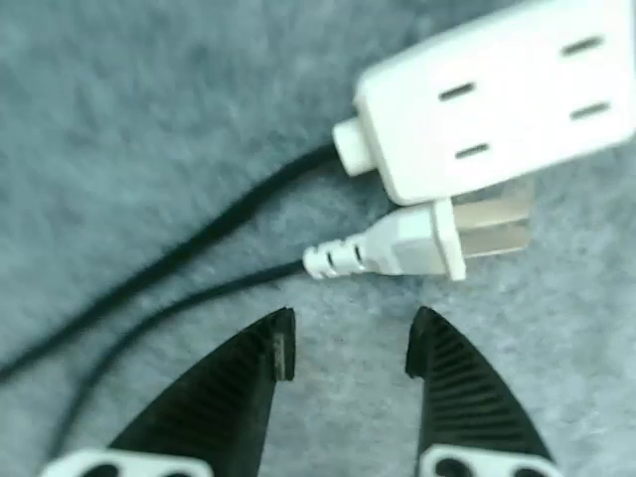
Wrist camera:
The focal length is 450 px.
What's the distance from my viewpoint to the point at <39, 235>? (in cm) 11.6
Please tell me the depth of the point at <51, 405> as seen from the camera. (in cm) 14.1
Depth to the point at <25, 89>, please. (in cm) 10.1
